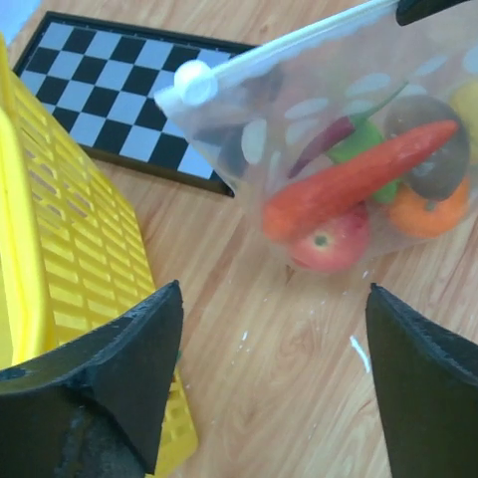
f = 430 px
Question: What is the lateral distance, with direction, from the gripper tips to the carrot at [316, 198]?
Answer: 2.5 centimetres right

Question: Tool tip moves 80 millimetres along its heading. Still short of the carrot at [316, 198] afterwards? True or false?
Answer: true

